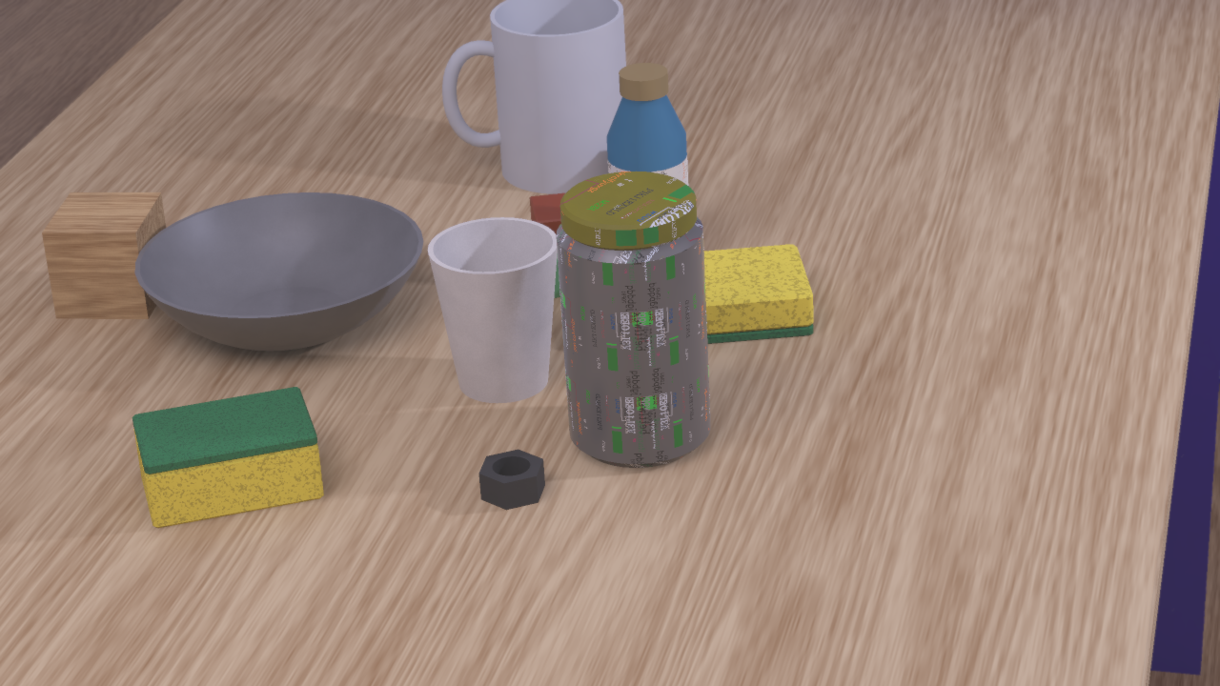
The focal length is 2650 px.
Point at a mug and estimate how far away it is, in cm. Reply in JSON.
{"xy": [548, 89], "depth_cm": 176.2}
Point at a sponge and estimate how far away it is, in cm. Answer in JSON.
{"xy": [228, 456], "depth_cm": 142.5}
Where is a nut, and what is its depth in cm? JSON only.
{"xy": [512, 479], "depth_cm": 142.9}
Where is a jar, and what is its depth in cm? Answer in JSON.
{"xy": [634, 318], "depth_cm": 141.7}
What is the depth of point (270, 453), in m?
1.433
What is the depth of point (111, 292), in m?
1.654
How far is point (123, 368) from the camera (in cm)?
160.4
